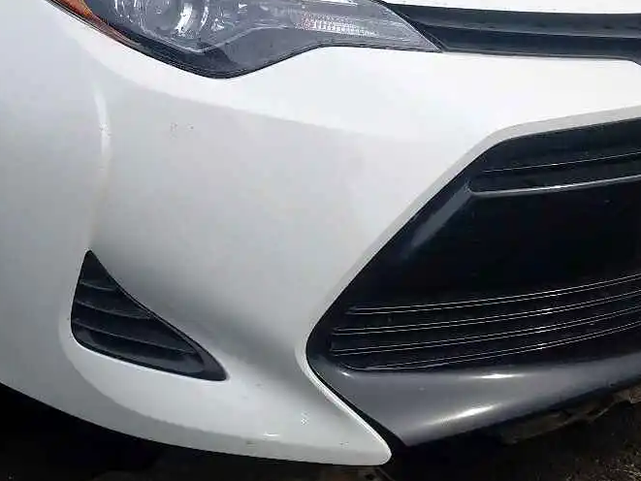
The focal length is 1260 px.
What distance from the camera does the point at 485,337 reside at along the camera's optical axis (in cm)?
181

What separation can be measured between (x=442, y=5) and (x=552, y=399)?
0.58 m

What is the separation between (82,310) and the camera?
1.74 metres

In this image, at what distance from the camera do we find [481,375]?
1817 mm

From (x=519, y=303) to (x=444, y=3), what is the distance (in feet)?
1.41

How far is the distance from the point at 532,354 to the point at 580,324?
87 mm

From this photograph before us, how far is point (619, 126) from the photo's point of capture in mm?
1748

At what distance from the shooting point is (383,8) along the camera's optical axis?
1699 millimetres

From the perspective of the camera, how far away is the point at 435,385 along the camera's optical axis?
5.85 feet

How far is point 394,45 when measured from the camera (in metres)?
1.67

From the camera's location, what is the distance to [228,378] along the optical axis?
1731 mm

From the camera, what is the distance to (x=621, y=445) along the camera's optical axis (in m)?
2.31

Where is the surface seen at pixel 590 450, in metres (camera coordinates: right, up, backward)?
(0.47, -0.36, -2.28)

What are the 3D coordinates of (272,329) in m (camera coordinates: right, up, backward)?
(-0.06, -0.12, -1.68)

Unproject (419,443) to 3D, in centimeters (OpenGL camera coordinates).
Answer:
(13, -28, -177)

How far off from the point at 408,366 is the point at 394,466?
1.56 ft

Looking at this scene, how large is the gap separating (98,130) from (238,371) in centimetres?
38
